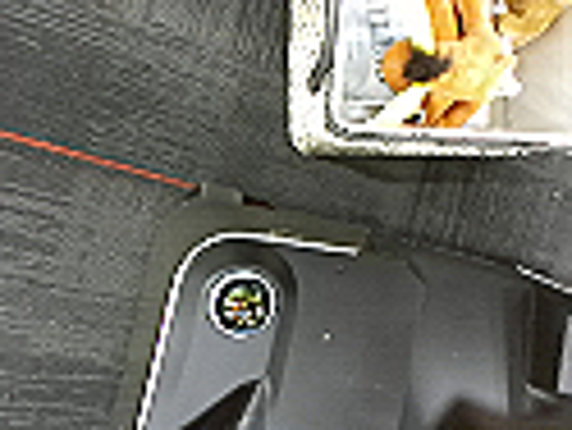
From where the picture was taken, the basket located at (446, 80) is about 49 cm away.
Taking depth into account, the spot at pixel (295, 208) and the floor located at (80, 231) are 29 cm apart.
Comparing the floor located at (80, 231) and the spot at pixel (322, 125), the more distant object is the floor located at (80, 231).
The vector from the basket located at (446, 80) to the spot at pixel (354, 121) has a length of 12 cm.
From the viewpoint of this photo, the spot at pixel (11, 381) is 55 cm away.
